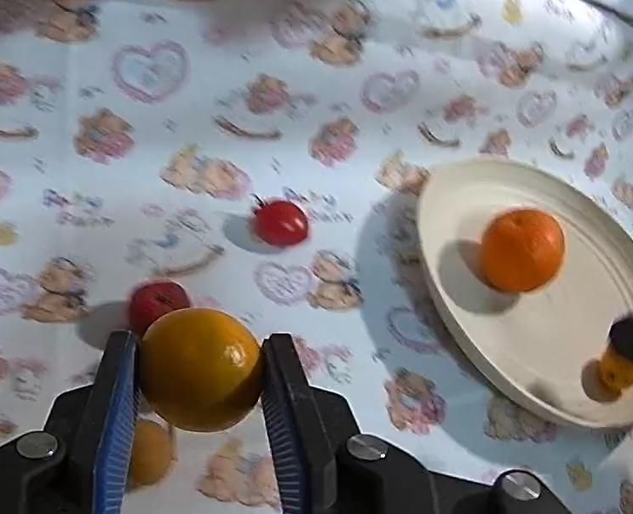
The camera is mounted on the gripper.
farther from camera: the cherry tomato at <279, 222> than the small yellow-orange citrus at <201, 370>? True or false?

True

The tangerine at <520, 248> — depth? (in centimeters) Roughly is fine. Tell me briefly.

The range from the camera to the tangerine at <520, 248> is 26cm.

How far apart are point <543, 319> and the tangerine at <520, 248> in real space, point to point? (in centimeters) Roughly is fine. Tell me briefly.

The 3D distance between point <543, 319> and the tangerine at <520, 248> comes to 5cm.

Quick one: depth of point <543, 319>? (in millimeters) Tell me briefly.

Measured from the camera, point <543, 319> is 278mm away.

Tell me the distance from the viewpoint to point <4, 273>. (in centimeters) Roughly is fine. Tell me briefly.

The camera sees point <4, 273> at a depth of 21cm.

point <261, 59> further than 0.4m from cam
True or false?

False

